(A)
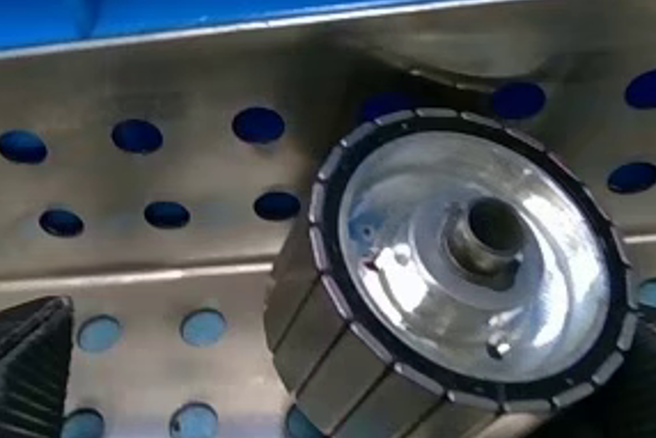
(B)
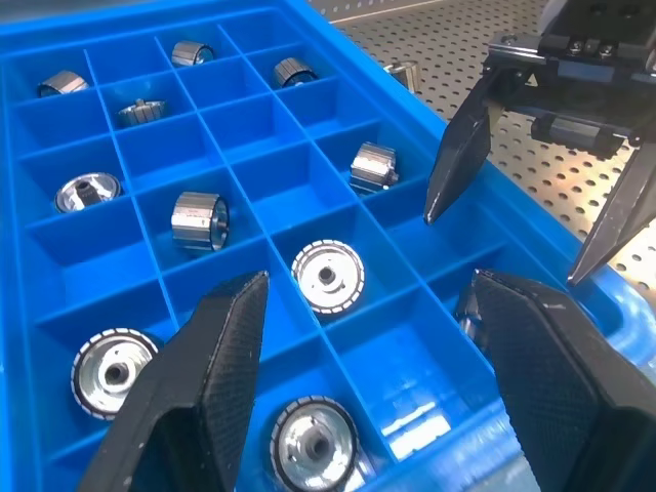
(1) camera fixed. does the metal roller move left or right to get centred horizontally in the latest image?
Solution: right
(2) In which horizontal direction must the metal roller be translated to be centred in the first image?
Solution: left
